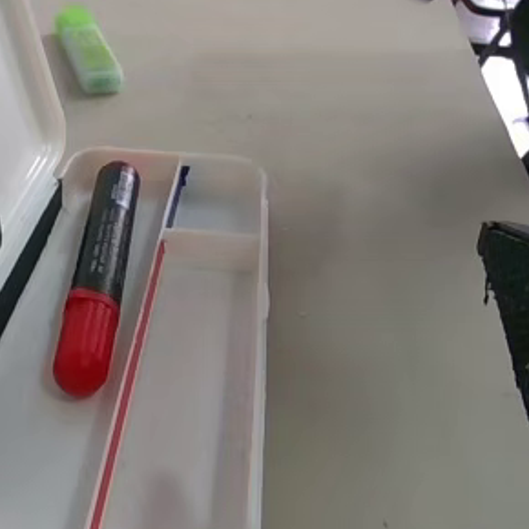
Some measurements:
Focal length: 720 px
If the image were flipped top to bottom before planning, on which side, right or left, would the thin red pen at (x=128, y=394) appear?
Left

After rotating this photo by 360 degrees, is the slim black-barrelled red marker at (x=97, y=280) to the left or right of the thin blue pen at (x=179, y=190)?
Left

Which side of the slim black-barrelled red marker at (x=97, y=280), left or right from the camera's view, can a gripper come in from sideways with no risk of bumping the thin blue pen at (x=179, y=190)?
Left

